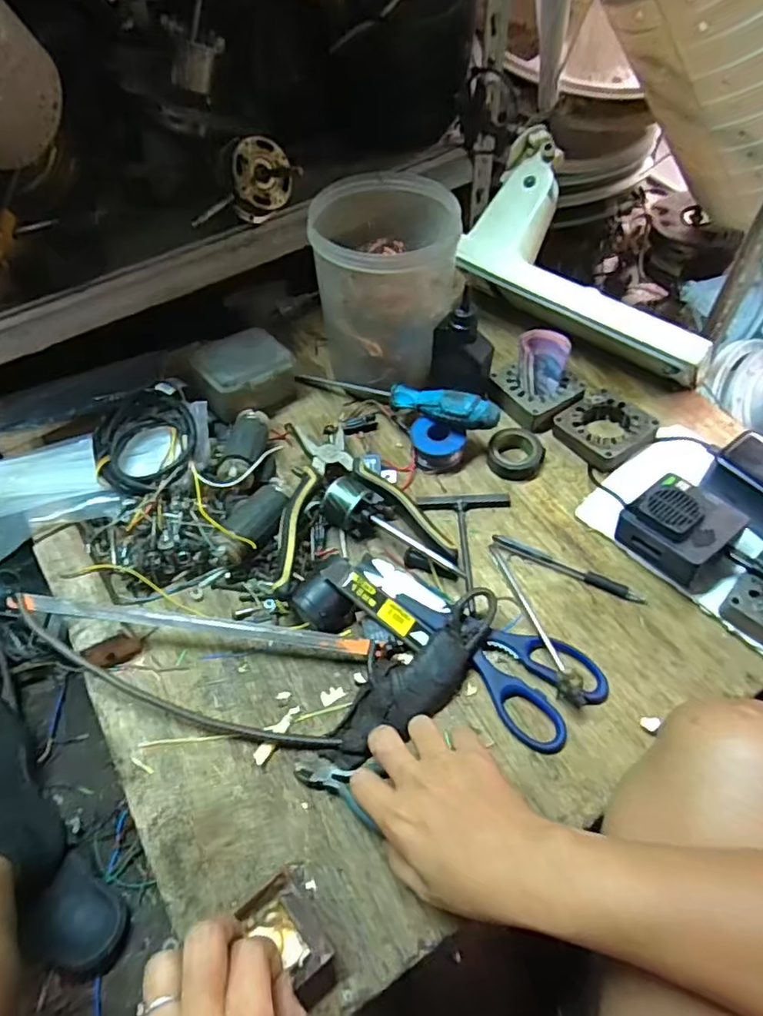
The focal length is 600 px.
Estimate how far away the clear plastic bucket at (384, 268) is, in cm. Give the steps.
Edge pixels: (384, 173), (384, 390)
Real size parallel to the image plane ≈ 22.0 cm
Size in pixels = 390 - 173 = 217 px
Distance from the camera = focal length · real size / size in pixels = 600 · 22.0 / 217 = 60.8 cm
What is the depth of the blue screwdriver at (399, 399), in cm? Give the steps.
Edge pixels: (299, 382), (500, 416)
Real size parallel to the image plane ≈ 20.8 cm
Size in pixels = √((500 - 299)² + (416 - 382)²) = 204 px
Distance from the camera = focal length · real size / size in pixels = 600 · 20.8 / 204 = 61.2 cm
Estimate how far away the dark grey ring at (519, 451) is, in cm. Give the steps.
Edge pixels: (486, 454), (545, 454)
Real size parallel to the image plane ≈ 5.8 cm
Size in pixels = 545 - 486 = 59 px
Distance from the camera = focal length · real size / size in pixels = 600 · 5.8 / 59 = 59.0 cm
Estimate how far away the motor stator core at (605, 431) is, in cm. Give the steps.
Edge pixels: (577, 401), (638, 453)
Real size parallel to the image plane ≈ 8.0 cm
Size in pixels = √((638 - 577)² + (453 - 401)²) = 80 px
Distance from the camera = focal length · real size / size in pixels = 600 · 8.0 / 80 = 60.0 cm
